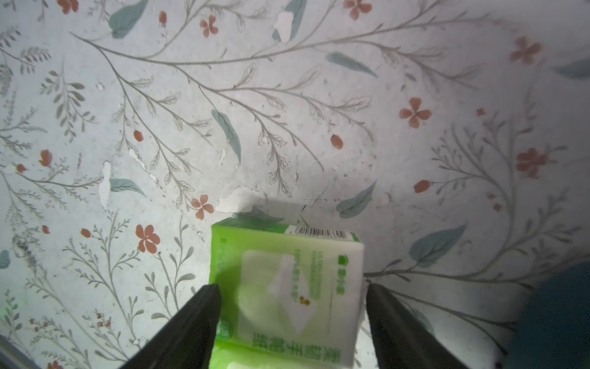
Taking depth into account, the surface at (408, 23) and the surface at (502, 23) are 43 mm apart.
From the lens, the surface at (147, 117) is about 136 mm away.
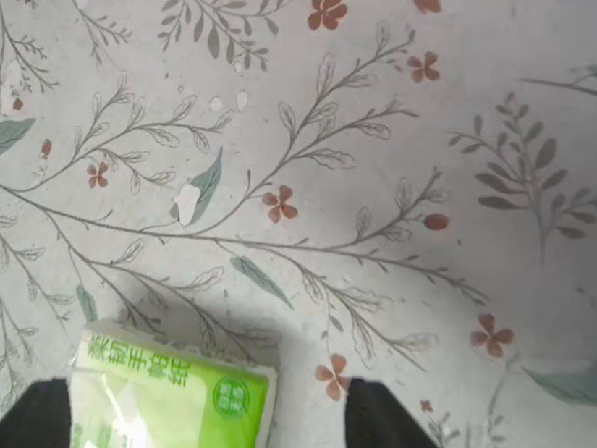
Taking depth into account, the surface at (45, 444) and the surface at (290, 82) are 156 mm apart.
From the lens, the surface at (545, 375) is about 189 mm away.
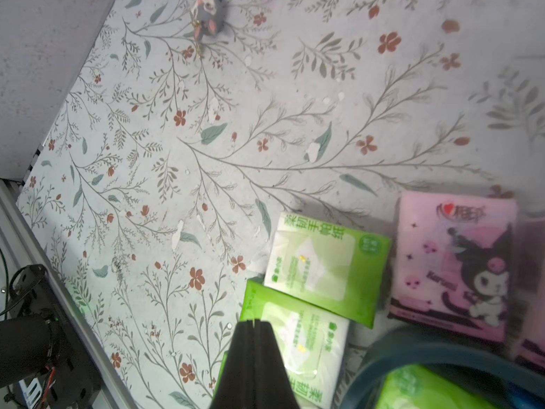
Taking depth into account, the surface at (401, 67) and the surface at (5, 106) are 570 mm apart.
From the lens, the surface at (164, 77) is about 274 mm away.
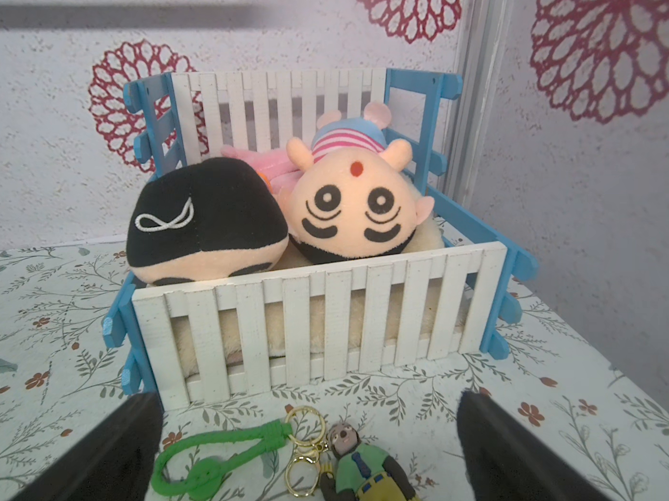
Taking depth into account, the surface at (229, 182) and the surface at (52, 370) are 239 mm apart.
From the lens, the surface at (349, 163) is about 268 mm away.
